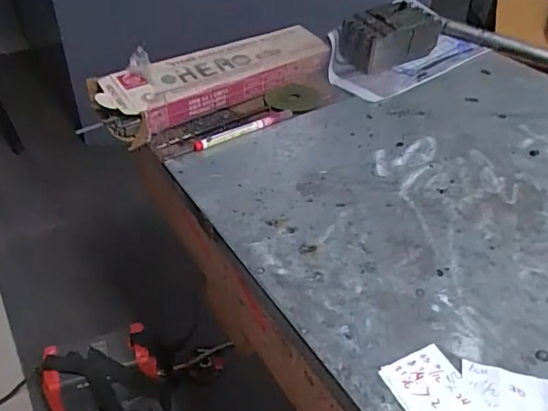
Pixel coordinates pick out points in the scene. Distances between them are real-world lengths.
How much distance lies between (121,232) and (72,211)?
7.56 inches

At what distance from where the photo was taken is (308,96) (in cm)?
69.1

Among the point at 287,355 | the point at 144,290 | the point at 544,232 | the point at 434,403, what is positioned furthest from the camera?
the point at 144,290

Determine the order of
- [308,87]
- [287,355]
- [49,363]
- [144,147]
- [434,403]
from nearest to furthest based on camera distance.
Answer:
[434,403]
[287,355]
[144,147]
[308,87]
[49,363]

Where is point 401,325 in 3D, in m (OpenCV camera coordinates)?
(0.101, 0.096, 0.402)

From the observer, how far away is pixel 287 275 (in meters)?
0.44

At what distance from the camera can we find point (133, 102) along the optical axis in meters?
0.60

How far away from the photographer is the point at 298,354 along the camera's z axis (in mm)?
409

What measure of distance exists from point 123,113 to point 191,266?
1169mm

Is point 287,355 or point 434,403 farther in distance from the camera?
point 287,355

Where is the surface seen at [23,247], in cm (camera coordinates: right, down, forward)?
(-90.6, 15.3, 175.8)

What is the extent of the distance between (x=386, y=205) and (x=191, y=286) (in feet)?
4.44

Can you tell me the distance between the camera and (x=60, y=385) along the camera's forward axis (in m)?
0.94

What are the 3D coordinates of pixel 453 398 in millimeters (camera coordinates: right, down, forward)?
(126, 136, 357)

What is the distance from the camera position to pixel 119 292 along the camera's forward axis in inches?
67.99

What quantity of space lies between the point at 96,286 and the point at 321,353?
151.6cm

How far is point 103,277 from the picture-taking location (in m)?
1.72

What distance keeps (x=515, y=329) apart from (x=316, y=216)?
0.652 feet

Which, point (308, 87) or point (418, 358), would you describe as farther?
point (308, 87)

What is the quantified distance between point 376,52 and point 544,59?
0.28 meters

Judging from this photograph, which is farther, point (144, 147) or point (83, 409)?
point (83, 409)

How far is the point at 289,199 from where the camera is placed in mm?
517

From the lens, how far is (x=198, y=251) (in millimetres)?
583
